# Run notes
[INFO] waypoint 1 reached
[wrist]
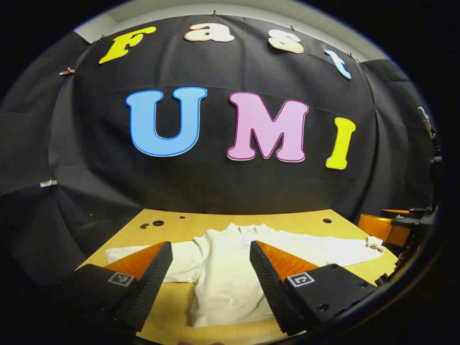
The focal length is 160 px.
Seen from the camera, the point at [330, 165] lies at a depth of 65 centimeters.
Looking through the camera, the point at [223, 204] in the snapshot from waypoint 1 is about 71 centimeters away.
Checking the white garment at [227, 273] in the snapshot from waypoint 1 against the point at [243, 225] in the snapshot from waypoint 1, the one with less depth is the white garment at [227, 273] in the snapshot from waypoint 1.
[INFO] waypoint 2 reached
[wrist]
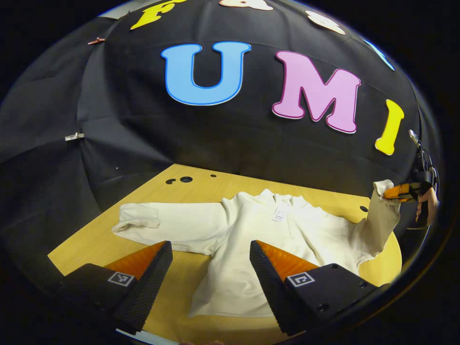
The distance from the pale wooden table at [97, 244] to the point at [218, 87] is 65 centimeters.
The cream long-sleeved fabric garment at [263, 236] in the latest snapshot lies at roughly 36 centimeters from the camera.
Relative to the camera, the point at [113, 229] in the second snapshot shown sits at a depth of 29 centimeters.
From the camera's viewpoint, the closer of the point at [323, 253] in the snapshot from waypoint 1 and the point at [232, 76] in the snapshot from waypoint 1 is the point at [323, 253] in the snapshot from waypoint 1.
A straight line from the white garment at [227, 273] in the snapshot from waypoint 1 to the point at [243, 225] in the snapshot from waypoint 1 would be 32 centimeters long.
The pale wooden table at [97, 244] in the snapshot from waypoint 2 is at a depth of 23 centimeters.
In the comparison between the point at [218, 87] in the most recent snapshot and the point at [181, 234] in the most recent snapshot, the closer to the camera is the point at [181, 234] in the most recent snapshot.
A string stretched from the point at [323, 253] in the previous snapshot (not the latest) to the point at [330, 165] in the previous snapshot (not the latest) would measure 48 centimeters.
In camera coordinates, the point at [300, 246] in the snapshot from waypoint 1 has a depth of 46 centimeters.
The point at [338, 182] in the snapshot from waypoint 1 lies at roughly 69 centimeters from the camera.
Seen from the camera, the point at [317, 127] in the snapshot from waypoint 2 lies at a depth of 48 centimeters.
